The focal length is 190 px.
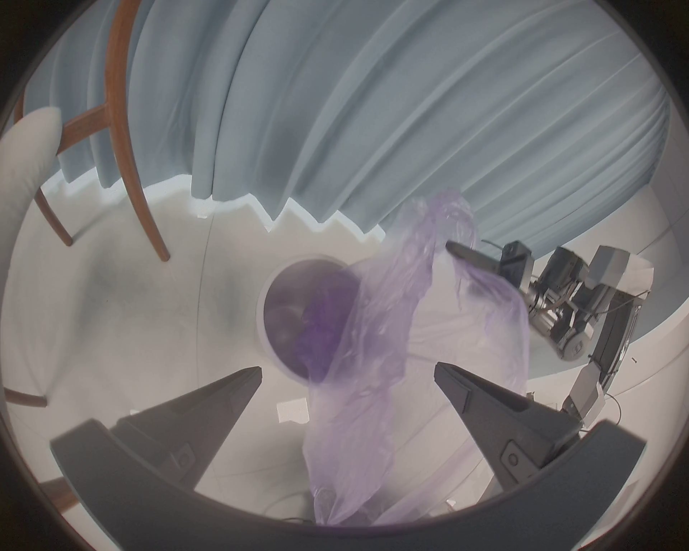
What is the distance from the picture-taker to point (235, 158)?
0.388 metres

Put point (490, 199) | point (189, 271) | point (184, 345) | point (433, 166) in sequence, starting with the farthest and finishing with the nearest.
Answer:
point (490, 199) > point (433, 166) > point (189, 271) > point (184, 345)

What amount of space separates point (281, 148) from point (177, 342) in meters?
0.536

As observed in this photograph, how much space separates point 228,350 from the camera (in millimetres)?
380

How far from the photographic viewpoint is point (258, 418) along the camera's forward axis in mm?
346

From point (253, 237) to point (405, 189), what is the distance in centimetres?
53.5

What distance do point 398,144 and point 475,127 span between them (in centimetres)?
24.9

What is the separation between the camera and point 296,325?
0.498 metres

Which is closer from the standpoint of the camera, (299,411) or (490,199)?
(299,411)

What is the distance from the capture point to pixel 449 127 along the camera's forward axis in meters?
0.407

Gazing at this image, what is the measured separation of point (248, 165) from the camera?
0.443m

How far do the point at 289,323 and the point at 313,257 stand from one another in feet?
0.801

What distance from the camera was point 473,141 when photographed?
18.64 inches

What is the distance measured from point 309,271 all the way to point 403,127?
1.399 ft

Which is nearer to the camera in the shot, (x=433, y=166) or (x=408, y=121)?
(x=408, y=121)

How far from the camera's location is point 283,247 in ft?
1.924

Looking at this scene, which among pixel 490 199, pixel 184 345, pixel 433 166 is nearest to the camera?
pixel 184 345

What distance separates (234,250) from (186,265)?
0.463ft

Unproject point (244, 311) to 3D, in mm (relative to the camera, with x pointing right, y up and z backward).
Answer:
(-255, -90, -442)

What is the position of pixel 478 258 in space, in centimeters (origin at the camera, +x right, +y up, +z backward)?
(16.6, 2.4, -19.6)

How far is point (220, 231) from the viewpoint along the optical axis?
0.481 m

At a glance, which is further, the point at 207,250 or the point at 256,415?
the point at 207,250

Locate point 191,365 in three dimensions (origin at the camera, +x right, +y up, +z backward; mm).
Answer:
(-339, -197, -317)
